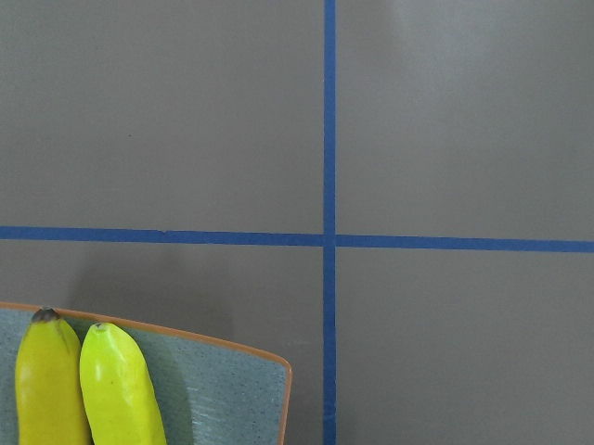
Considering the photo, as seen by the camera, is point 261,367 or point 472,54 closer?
point 261,367

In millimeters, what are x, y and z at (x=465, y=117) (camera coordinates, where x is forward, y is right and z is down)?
(385, 150, -96)

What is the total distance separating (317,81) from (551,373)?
0.318 m

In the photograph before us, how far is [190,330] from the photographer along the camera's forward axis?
0.336 m

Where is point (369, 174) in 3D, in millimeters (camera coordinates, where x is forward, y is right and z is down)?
(368, 62, -42)

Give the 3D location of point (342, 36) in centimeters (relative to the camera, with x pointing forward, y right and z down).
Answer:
(38.4, 4.0, -16.8)

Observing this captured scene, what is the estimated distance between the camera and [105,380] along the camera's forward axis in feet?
0.834

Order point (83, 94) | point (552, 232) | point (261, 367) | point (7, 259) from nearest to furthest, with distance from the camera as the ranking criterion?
point (261, 367)
point (7, 259)
point (83, 94)
point (552, 232)

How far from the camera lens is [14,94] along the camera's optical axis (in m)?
0.349

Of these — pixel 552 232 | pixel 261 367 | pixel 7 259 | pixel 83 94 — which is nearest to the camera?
pixel 261 367

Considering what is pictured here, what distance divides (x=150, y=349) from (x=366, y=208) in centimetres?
19.9

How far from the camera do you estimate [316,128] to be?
37.0 centimetres

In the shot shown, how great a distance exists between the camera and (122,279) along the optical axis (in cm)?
33.6

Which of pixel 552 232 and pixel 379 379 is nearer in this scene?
pixel 379 379

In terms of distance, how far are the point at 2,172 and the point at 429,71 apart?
0.368 meters

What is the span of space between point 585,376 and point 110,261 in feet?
1.320

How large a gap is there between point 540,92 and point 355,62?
0.572ft

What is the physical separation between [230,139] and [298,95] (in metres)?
0.070

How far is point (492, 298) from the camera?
36.3cm

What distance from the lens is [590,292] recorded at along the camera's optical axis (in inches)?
14.68

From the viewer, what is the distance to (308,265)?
1.155 ft

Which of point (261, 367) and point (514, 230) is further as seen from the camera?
point (514, 230)

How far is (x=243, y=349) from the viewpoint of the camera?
277mm
